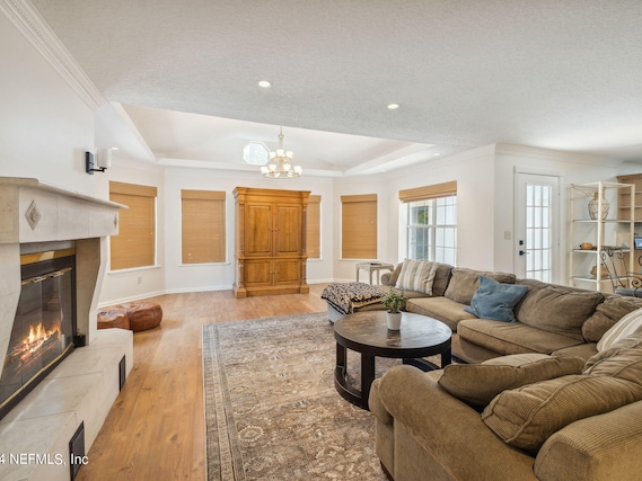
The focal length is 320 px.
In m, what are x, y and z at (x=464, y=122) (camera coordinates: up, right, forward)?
(1.31, 1.58, 3.49)

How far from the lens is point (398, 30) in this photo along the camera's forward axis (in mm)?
1867

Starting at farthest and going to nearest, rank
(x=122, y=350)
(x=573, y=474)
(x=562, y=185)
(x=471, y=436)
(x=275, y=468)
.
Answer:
(x=562, y=185) → (x=122, y=350) → (x=275, y=468) → (x=471, y=436) → (x=573, y=474)

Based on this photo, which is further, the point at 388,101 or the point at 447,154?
the point at 447,154

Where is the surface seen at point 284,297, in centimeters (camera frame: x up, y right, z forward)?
(-107, -66, 590)

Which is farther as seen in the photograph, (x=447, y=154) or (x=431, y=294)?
(x=447, y=154)

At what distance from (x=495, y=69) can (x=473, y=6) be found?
827 millimetres

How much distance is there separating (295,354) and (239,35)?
2.72 m

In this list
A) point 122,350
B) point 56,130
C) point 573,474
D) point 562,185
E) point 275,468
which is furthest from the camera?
point 562,185

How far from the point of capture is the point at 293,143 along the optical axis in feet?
21.2

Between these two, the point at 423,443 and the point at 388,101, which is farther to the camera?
the point at 388,101

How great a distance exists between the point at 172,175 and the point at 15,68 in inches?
183

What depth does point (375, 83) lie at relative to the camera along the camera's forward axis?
8.49 ft

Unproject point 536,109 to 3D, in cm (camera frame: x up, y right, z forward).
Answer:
(129, 212, 310)

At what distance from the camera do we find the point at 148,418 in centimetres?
216

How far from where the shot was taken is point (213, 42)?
2011mm

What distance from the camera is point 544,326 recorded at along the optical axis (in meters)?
2.56

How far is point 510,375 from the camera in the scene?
1163mm

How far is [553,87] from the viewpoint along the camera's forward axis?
8.50 ft

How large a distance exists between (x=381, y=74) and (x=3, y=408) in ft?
9.92

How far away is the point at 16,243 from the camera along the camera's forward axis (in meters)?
1.36

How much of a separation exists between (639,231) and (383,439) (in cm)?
681

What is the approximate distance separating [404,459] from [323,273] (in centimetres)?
600
